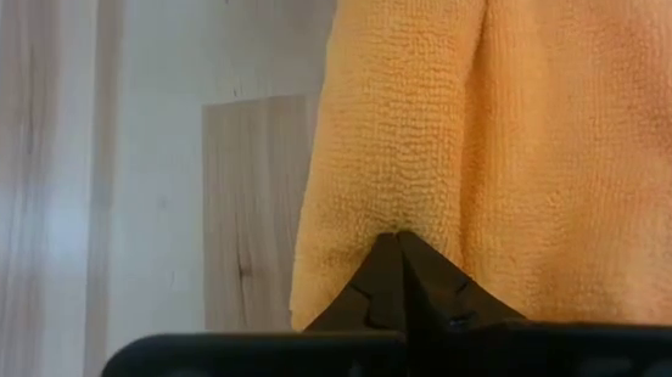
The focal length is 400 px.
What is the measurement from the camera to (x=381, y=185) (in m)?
0.11

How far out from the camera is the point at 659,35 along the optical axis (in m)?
0.11

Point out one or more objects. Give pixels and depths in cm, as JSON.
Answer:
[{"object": "orange towel", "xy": [511, 118], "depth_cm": 11.5}]

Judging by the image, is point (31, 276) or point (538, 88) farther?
point (31, 276)

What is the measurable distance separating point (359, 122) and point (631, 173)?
0.08 meters

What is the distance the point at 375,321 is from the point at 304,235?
0.05 meters

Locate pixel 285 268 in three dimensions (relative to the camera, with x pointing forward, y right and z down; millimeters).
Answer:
(129, -16, 26)

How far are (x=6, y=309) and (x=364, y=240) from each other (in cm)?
13.2

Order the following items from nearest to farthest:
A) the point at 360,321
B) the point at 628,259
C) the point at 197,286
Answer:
1. the point at 360,321
2. the point at 628,259
3. the point at 197,286

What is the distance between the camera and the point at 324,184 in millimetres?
112

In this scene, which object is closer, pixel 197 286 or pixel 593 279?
pixel 593 279

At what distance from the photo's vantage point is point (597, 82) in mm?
114

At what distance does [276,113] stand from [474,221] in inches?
2.90

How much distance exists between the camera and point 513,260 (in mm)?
111

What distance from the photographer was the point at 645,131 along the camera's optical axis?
0.11m

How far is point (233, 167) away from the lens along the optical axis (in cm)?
13.6

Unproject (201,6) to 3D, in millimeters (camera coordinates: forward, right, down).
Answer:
(147, -50, -68)

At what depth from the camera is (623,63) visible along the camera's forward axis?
0.368 feet
